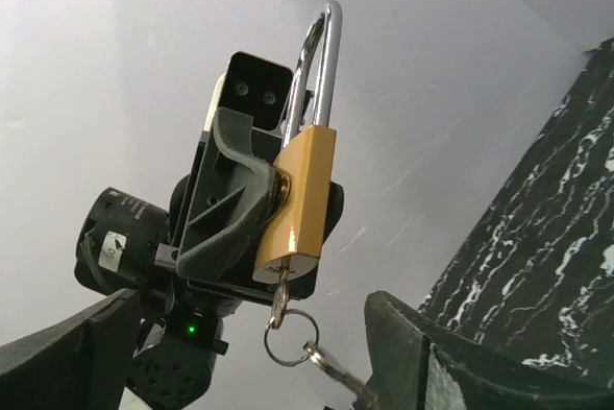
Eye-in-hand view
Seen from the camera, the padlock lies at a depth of 14 centimetres.
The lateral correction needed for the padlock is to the right.
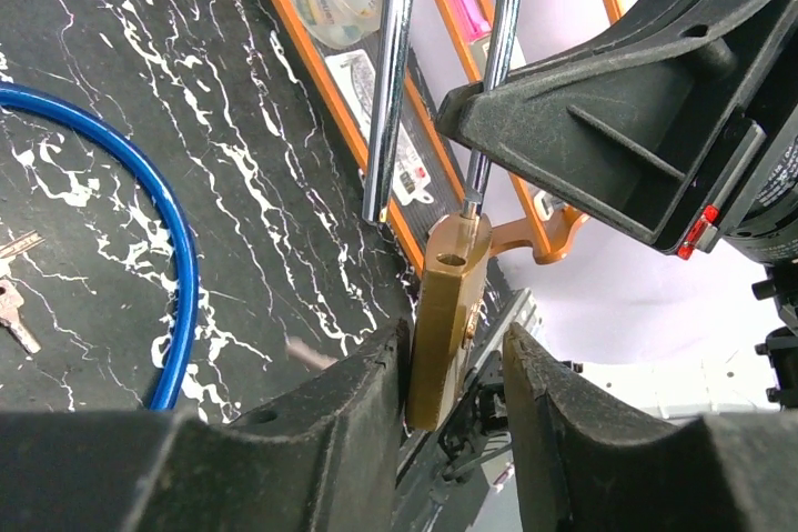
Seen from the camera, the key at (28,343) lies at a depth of 25 centimetres.
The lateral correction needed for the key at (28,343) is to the left.
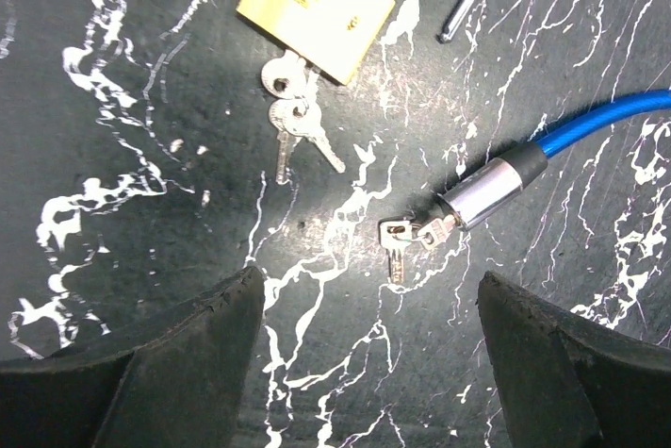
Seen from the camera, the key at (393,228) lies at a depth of 24 centimetres.
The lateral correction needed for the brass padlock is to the left.
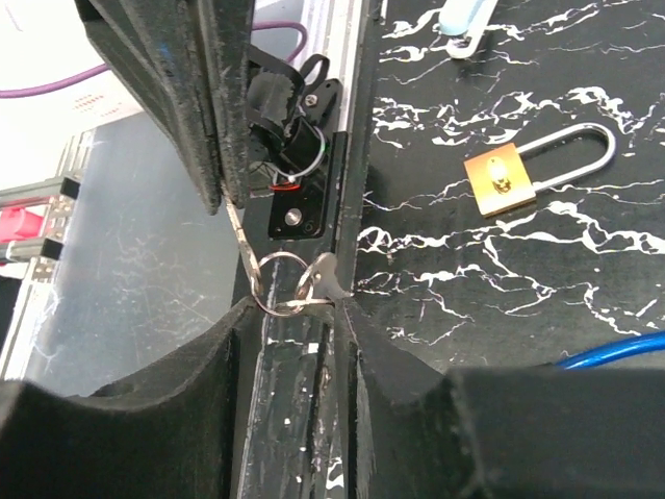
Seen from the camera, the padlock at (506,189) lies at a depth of 38 centimetres.
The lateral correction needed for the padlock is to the right.
